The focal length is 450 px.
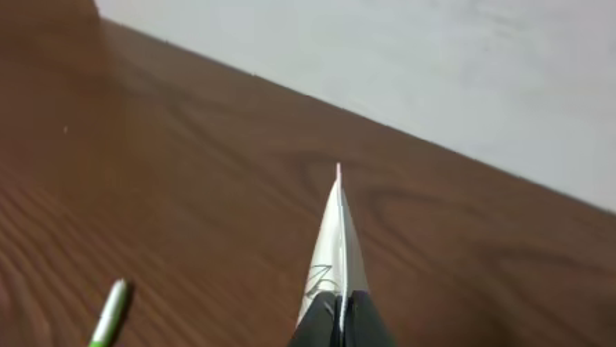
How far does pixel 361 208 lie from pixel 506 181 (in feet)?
0.456

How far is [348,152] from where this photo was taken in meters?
0.449

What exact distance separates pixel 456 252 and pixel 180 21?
0.485 m

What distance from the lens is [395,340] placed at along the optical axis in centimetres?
29.8

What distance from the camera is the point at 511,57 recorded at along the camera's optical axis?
34.9 centimetres

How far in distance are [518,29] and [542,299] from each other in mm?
203

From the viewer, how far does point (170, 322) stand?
1.053ft

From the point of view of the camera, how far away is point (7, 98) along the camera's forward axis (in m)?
0.570

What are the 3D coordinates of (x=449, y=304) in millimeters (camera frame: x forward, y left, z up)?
(314, -101, -93)

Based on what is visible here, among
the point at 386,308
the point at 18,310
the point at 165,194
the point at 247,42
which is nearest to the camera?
the point at 386,308

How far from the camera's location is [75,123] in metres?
0.520

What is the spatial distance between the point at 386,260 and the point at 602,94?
0.206 meters

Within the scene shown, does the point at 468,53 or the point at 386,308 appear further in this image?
the point at 468,53

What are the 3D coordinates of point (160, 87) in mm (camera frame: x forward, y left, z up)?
(570, 182, 107)

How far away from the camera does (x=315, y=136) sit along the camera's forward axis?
475mm

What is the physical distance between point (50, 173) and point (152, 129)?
0.350 feet

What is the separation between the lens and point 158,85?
0.576 m

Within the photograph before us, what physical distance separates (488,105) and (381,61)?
0.112m

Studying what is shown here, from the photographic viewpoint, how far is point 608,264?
328 millimetres

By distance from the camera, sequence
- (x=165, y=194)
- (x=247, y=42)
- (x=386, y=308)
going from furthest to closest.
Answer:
(x=247, y=42) → (x=165, y=194) → (x=386, y=308)

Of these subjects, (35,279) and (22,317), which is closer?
(22,317)

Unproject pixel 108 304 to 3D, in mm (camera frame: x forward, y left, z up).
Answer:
(324, 139, -92)

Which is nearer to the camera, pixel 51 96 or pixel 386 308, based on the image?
pixel 386 308
